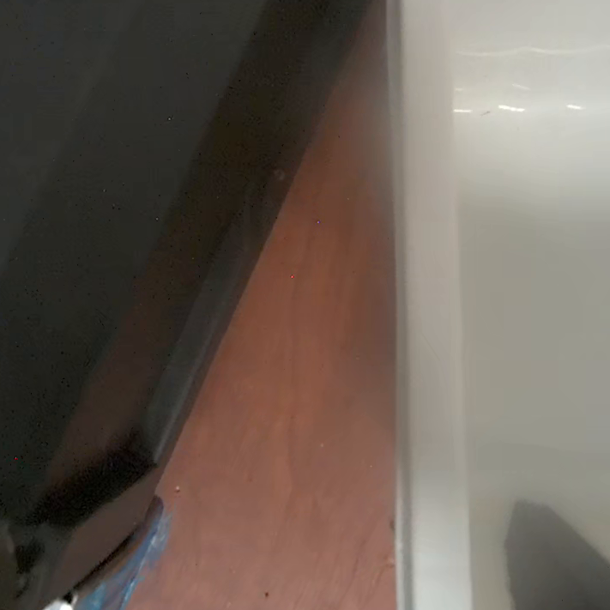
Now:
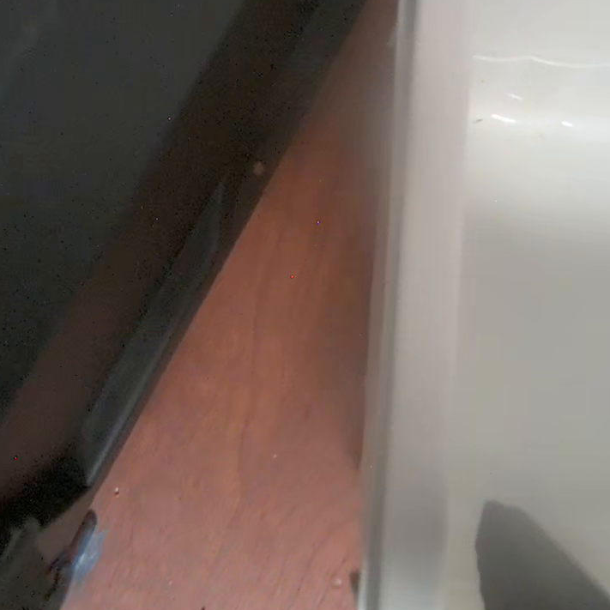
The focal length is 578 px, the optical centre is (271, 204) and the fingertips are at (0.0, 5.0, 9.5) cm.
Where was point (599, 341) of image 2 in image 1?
out of view
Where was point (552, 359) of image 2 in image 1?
[574, 334]
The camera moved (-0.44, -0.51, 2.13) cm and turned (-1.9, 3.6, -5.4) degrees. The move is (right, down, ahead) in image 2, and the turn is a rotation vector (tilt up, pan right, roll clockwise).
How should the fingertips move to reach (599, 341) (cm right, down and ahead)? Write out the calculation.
Same point in image 1: out of view, so can't triangulate
Depth by eye ≈ 25.3 cm
Right of the camera ≈ 14.4 cm
Down from the camera ≈ 5.6 cm
From the fingertips = (right, down, depth) - fingertips = (14.4, 5.6, 25.3) - (0.0, 5.0, 9.5) = (14.4, 0.6, 15.8) cm
Is that point where the fingertips would close? no
